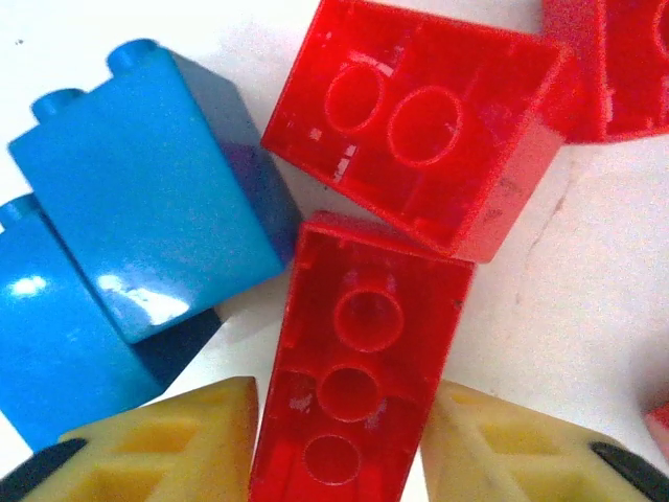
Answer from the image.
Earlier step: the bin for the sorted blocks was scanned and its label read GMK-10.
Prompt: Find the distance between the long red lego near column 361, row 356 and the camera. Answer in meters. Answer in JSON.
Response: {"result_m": 0.080}

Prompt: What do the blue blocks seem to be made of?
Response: Shiny plastic

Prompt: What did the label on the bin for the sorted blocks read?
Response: The label on the bin read GMK-10.

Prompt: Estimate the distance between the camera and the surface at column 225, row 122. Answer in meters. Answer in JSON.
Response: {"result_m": 0.071}

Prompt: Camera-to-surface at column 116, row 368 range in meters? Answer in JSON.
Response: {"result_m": 0.074}

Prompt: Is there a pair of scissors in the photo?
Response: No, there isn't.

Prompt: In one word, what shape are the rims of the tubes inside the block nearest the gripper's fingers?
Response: Round

